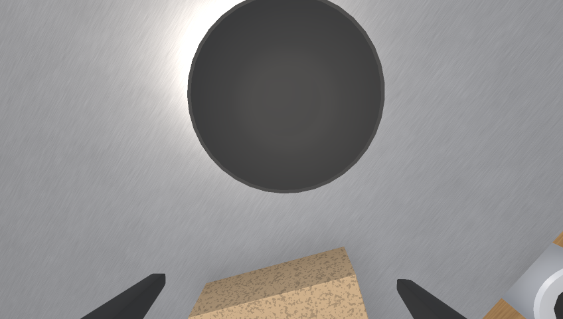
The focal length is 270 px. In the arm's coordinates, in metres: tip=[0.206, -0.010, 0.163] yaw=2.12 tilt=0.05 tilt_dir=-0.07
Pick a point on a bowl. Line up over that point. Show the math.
Bowl: at (285, 93)
Spot straight below the gripper: (286, 190)
Error right in the image ≈ -0.003 m
Error up in the image ≈ 0.100 m
Image right, in the arm's axes = (cos(yaw), sin(yaw)) = (cos(2.12), sin(2.12)) = (-0.522, 0.853)
Image up, in the arm's axes = (-sin(yaw), cos(yaw)) = (-0.853, -0.522)
Move = error right · image right + error up · image up = -0.003 · (-0.522, 0.853) + 0.100 · (-0.853, -0.522) = (-0.084, -0.055) m
New position = tip + move = (0.206, -0.010) + (-0.084, -0.055) = (0.122, -0.065) m
Distance to move = √((-0.084)² + (-0.055)²) = 0.100 m
Already lined up (within 0.02 m)? 0.100 ≥ 0.02, so no
